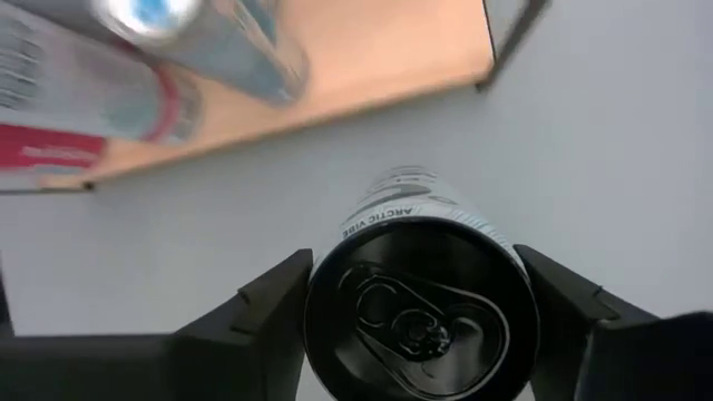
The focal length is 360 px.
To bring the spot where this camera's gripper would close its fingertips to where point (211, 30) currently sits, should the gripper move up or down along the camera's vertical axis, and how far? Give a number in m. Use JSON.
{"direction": "up", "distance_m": 0.094}

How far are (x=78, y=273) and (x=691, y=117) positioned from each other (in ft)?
1.85

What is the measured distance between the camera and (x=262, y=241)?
32.9cm

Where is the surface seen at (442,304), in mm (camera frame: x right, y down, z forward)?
(19, 23, 81)

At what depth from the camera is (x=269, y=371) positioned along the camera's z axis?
0.209 ft

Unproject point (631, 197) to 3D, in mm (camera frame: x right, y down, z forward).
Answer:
(204, -4, 265)

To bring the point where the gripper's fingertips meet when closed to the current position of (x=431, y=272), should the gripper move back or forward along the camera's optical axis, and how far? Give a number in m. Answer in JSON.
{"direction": "back", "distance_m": 0.028}

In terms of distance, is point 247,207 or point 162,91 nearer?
point 162,91

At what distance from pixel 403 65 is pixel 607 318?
0.736ft

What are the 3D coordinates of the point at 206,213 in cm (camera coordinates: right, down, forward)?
(-14.3, 1.0, 34.0)

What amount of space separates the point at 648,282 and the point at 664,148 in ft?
0.32

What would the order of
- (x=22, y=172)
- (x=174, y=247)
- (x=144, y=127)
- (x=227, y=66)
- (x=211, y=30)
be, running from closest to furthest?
(x=211, y=30) < (x=227, y=66) < (x=144, y=127) < (x=22, y=172) < (x=174, y=247)

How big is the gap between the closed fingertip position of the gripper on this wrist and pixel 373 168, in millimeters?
202

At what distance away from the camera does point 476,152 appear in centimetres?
28.8

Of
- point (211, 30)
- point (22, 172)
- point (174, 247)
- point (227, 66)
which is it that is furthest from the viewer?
point (174, 247)

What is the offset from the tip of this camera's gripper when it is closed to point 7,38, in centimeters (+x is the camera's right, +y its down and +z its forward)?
(-16.3, -9.0, 4.7)

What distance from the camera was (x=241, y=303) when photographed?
6.9 cm

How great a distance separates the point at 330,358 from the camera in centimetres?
8.5

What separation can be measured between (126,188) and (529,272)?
15.26 inches

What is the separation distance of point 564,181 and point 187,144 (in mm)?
298

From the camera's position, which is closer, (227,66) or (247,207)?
(227,66)

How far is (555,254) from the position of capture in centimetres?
27.6

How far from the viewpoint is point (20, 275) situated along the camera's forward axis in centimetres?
39.3

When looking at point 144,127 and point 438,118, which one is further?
point 438,118

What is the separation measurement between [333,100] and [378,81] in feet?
0.12

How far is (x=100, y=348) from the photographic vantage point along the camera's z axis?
0.116 feet

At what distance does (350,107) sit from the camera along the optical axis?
0.860 feet
